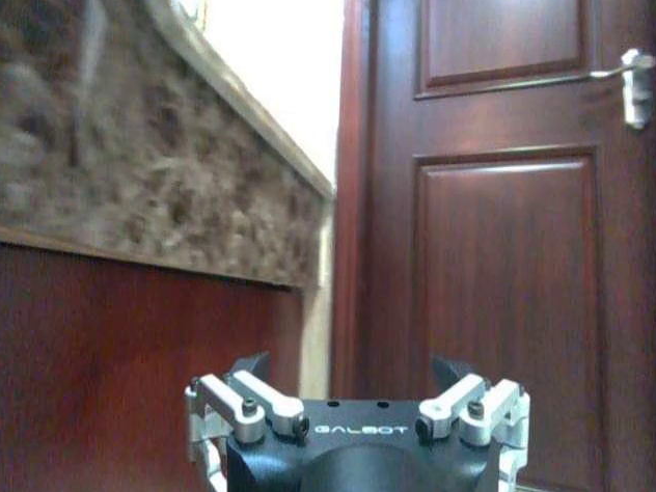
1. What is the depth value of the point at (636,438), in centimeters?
72.0 centimeters
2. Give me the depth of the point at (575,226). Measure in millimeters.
802 millimeters
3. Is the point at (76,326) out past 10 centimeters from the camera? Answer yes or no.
yes
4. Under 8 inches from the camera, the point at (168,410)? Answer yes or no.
no
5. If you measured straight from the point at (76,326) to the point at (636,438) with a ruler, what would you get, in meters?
1.031 meters
